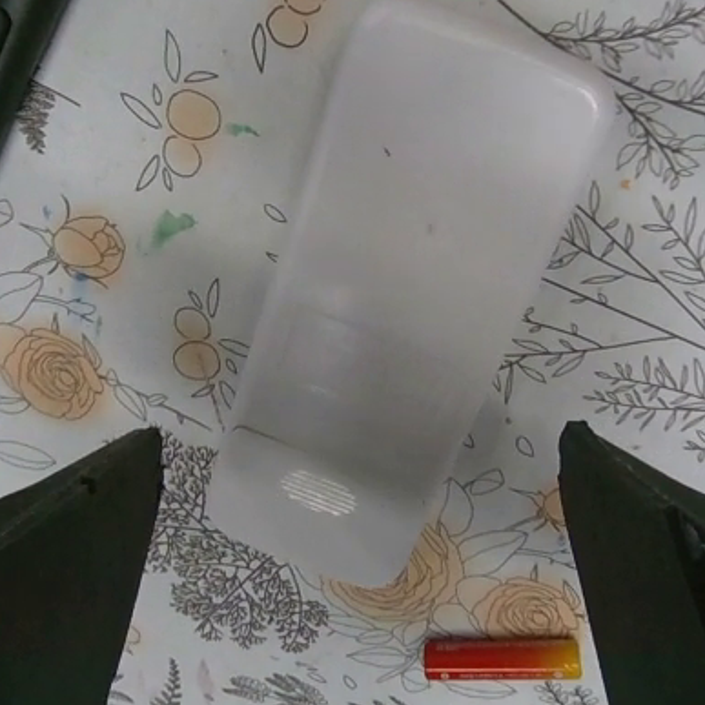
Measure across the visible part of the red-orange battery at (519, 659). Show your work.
Real size ≈ 4.3 cm
Edge pixels: (423, 661), (580, 659)
Size in the image = √((580 − 423)² + (661 − 659)²) = 157 px
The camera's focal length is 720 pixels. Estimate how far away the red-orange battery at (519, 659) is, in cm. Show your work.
Distance from the camera = focal length × real size / size in the image = 720 × 4.3 / 157 = 19.7 cm
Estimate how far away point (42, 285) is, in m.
0.185
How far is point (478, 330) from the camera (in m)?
0.151
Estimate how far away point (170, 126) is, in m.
0.164
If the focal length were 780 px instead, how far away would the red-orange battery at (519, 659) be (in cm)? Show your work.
Distance from the camera = focal length × real size / size in the image = 780 × 4.3 / 157 = 21.4 cm
